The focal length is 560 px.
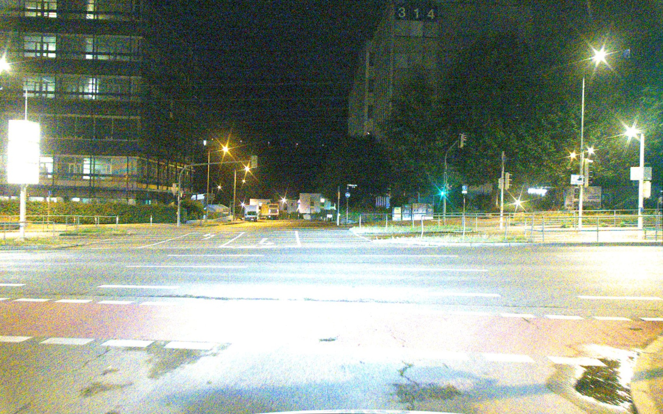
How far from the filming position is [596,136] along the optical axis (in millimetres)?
45974

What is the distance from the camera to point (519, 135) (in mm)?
49606

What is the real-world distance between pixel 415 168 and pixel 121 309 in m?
41.9

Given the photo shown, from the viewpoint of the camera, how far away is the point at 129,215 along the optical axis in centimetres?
5132

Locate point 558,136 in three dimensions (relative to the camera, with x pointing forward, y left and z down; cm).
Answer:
(4772, -1900, -553)

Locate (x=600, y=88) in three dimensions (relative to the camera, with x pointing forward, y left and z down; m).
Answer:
(47.08, -22.24, -9.28)

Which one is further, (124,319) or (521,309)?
(521,309)

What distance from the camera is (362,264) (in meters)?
14.8

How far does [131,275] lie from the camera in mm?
12295

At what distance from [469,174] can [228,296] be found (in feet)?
148

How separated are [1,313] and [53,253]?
12.3 metres

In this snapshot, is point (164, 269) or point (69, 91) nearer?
point (164, 269)

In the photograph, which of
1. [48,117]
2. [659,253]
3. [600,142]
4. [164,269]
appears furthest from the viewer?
[48,117]

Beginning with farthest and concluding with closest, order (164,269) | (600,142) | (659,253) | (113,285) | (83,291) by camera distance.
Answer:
(600,142)
(659,253)
(164,269)
(113,285)
(83,291)

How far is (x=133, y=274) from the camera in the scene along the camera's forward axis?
12.6 metres

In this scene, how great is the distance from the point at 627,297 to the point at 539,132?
133 feet

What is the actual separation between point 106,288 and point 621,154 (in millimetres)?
47089

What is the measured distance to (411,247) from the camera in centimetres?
1990

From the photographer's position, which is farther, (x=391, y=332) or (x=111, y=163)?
(x=111, y=163)

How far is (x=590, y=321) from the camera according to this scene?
26.3ft

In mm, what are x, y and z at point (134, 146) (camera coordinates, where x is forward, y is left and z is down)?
(55843, 20258, -5449)

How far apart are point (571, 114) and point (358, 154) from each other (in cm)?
1994

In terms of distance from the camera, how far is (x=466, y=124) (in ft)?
169
